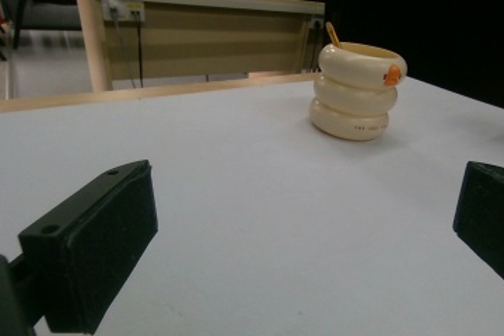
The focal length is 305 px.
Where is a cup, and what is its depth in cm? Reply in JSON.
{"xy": [357, 90], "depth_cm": 33.9}
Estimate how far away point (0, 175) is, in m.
0.24
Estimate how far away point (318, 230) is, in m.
0.23
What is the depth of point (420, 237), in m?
0.24
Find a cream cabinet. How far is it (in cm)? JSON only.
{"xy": [207, 38], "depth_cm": 158.7}
